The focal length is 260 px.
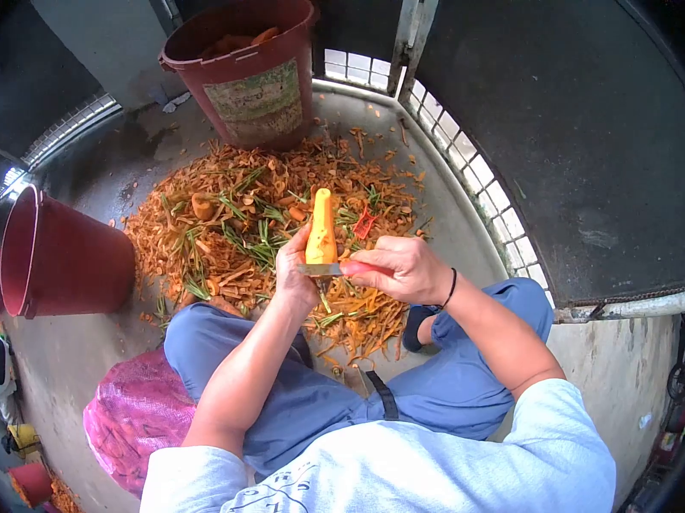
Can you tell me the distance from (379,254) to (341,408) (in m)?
0.28

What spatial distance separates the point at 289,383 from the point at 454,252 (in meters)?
0.74

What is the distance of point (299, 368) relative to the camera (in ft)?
1.49

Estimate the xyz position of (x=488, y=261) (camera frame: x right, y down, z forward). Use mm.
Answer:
(538, 18, 863)

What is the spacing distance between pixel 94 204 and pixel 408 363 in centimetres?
158.6

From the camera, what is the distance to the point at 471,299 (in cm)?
32.6

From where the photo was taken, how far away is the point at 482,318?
32.1 cm

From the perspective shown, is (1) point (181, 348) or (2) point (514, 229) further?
(2) point (514, 229)

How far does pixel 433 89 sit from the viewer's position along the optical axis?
29.45 inches

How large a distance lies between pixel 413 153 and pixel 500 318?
2.631ft

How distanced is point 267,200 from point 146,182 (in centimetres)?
64.2

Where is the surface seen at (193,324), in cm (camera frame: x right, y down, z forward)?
(-22.4, 10.2, 34.3)

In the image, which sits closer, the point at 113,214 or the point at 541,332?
the point at 541,332

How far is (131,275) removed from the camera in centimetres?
79.3

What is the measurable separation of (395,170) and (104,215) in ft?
4.28

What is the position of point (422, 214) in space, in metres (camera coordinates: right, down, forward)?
(0.284, -0.151, 0.898)

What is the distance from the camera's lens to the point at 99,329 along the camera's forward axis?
77.2 centimetres

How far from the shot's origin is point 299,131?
88.1 cm

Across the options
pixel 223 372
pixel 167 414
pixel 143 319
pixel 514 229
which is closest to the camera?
pixel 223 372

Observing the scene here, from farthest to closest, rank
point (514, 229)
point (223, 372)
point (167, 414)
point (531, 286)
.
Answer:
point (514, 229) > point (167, 414) > point (531, 286) > point (223, 372)

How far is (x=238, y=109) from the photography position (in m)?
0.61

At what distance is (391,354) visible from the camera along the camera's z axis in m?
0.81

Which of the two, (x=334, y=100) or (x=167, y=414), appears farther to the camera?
(x=334, y=100)
